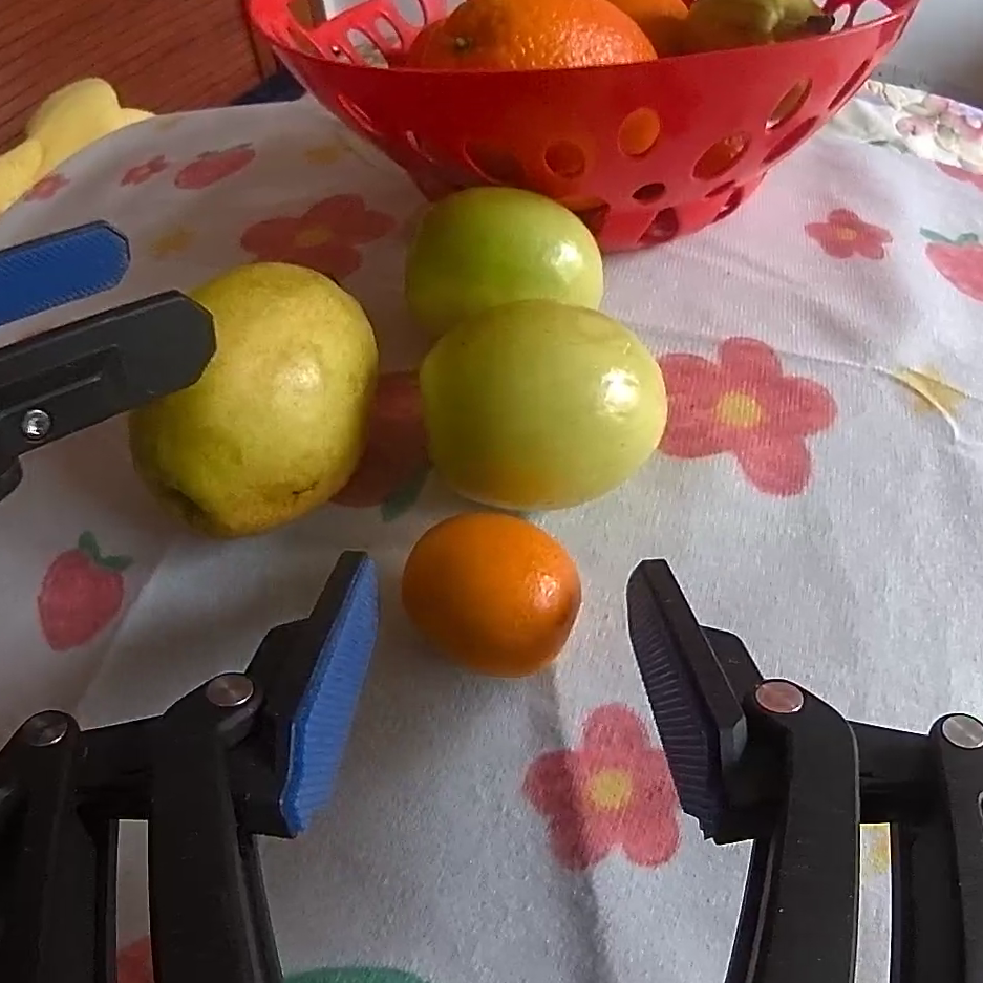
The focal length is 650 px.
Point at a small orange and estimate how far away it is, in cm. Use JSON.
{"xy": [493, 589], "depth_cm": 11.4}
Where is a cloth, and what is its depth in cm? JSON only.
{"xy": [947, 470], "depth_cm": 14.9}
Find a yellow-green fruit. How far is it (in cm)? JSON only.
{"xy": [242, 451], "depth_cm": 12.3}
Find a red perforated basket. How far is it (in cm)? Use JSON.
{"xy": [650, 149], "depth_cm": 15.3}
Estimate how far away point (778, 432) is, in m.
0.165
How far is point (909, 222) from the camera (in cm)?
22.6
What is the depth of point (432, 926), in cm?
9.3
